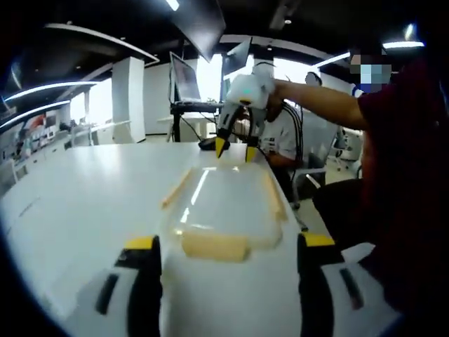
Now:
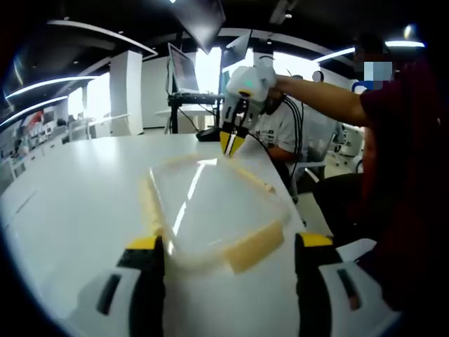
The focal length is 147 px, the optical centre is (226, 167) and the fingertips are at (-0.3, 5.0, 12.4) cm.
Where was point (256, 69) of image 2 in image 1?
[255, 76]
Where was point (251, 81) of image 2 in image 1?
[251, 88]
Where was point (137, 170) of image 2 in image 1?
[139, 177]
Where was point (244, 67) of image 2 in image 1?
[243, 75]
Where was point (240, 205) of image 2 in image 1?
[241, 211]
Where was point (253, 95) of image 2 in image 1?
[253, 102]
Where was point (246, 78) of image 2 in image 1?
[246, 86]
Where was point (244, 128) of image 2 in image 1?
[253, 137]
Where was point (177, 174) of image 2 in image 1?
[181, 181]
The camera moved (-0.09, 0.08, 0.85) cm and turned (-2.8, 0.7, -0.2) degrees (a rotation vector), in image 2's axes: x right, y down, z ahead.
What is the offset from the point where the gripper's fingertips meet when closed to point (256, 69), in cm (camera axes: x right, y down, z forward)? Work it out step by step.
Same point in image 1: (255, 76)
Lens distortion: too large to triangulate
Depth by eye ~ 21.7 cm
Right of the camera ~ 5.4 cm
Down from the camera ~ -17.8 cm
From the fingertips = (right, down, depth) - fingertips = (5.4, -17.8, 21.7) - (-0.3, 5.0, 12.4) = (5.7, -22.8, 9.3) cm
Is that point where the fingertips would close? no
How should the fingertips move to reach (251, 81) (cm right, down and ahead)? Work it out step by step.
Same point in image 1: (251, 88)
Lens distortion: too large to triangulate
Depth by eye ~ 22.7 cm
Right of the camera ~ 4.4 cm
Down from the camera ~ -15.5 cm
From the fingertips = (right, down, depth) - fingertips = (4.4, -15.5, 22.7) - (-0.3, 5.0, 12.4) = (4.7, -20.5, 10.3) cm
Is that point where the fingertips would close? no
